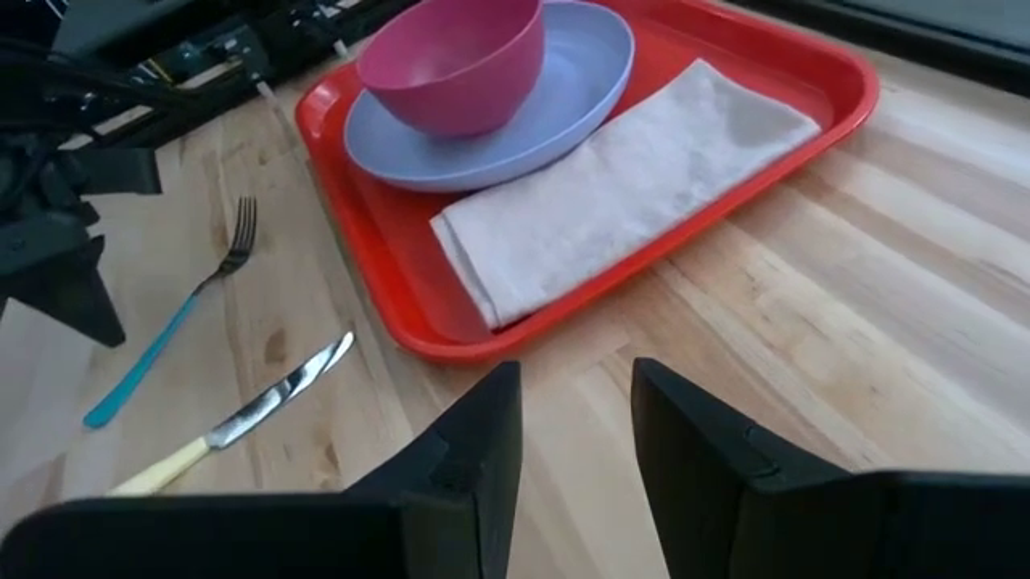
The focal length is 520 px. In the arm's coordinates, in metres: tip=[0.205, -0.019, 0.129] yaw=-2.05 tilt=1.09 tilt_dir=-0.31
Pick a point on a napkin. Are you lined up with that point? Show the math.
Napkin: at (535, 234)
Where the gripper would land if lowered straight down: (661, 553)
Error right in the image ≈ -0.047 m
Error up in the image ≈ 0.190 m
Image right, in the arm's axes = (cos(yaw), sin(yaw)) = (cos(-2.05), sin(-2.05)) = (-0.461, -0.887)
Image up, in the arm's axes = (-sin(yaw), cos(yaw)) = (0.887, -0.461)
Move = error right · image right + error up · image up = -0.047 · (-0.461, -0.887) + 0.190 · (0.887, -0.461) = (0.190, -0.046) m
Target = tip + move = (0.205, -0.019) + (0.190, -0.046) = (0.395, -0.065) m
Length of the move = √(0.190² + (-0.046)²) = 0.195 m
Lined up (within 0.02 m)? 0.195 ≥ 0.02, so no
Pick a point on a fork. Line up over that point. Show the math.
Fork: at (98, 417)
Where the gripper would land if lowered straight down: (661, 553)
Error right in the image ≈ -0.371 m
Error up in the image ≈ 0.111 m
Image right, in the arm's axes = (cos(yaw), sin(yaw)) = (cos(-2.05), sin(-2.05)) = (-0.461, -0.887)
Image up, in the arm's axes = (-sin(yaw), cos(yaw)) = (0.887, -0.461)
Move = error right · image right + error up · image up = -0.371 · (-0.461, -0.887) + 0.111 · (0.887, -0.461) = (0.269, 0.278) m
Target = tip + move = (0.205, -0.019) + (0.269, 0.278) = (0.474, 0.259) m
Length of the move = √(0.269² + 0.278²) = 0.387 m
Lined up already (within 0.02 m)? 0.387 ≥ 0.02, so no
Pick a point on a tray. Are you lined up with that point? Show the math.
Tray: at (789, 65)
Where the gripper would land if lowered straight down: (661, 553)
Error right in the image ≈ 0.147 m
Error up in the image ≈ 0.316 m
Image right, in the arm's axes = (cos(yaw), sin(yaw)) = (cos(-2.05), sin(-2.05)) = (-0.461, -0.887)
Image up, in the arm's axes = (-sin(yaw), cos(yaw)) = (0.887, -0.461)
Move = error right · image right + error up · image up = 0.147 · (-0.461, -0.887) + 0.316 · (0.887, -0.461) = (0.213, -0.276) m
Target = tip + move = (0.205, -0.019) + (0.213, -0.276) = (0.418, -0.295) m
Length of the move = √(0.213² + (-0.276)²) = 0.349 m
Lined up (within 0.02 m)? 0.349 ≥ 0.02, so no
